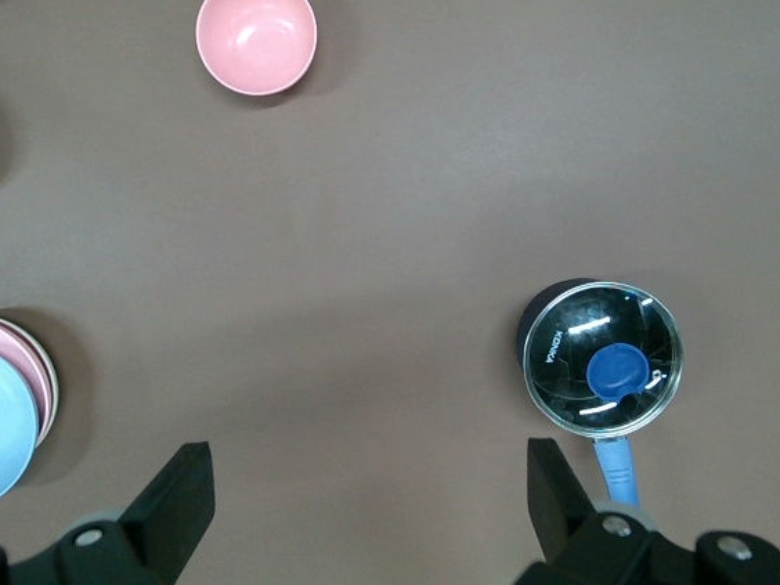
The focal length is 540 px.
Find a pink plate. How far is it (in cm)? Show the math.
Location: (256, 21)
Opposite edges: (197, 33), (316, 33)
Span in the image = 316 − 197 = 119 px
Real span ≈ 13.5 cm
Distance from the camera = focal length × real span ÷ span in the image = 540 × 13.5 ÷ 119 = 61.3 cm
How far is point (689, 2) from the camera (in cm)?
61.6
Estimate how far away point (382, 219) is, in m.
0.652
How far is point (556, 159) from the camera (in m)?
0.638
